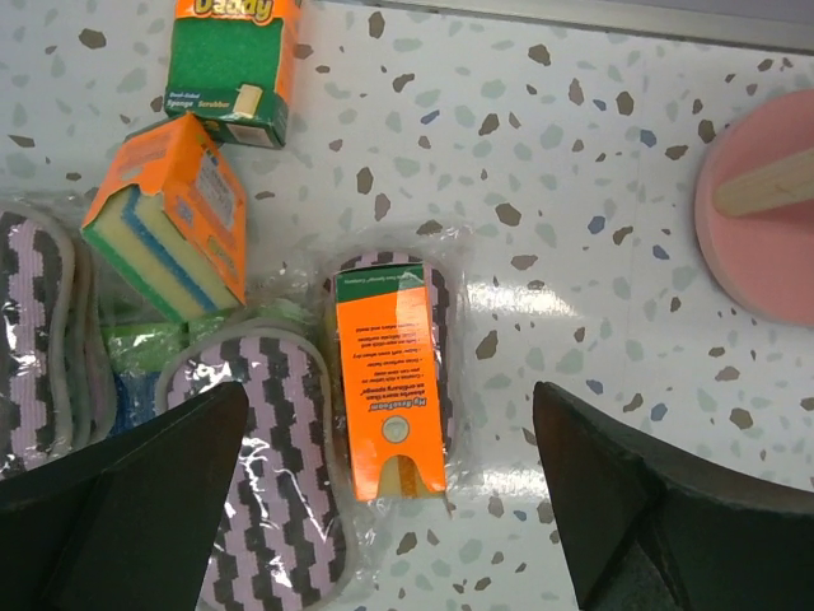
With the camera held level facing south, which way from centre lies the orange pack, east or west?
east
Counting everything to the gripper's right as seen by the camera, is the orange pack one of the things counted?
no
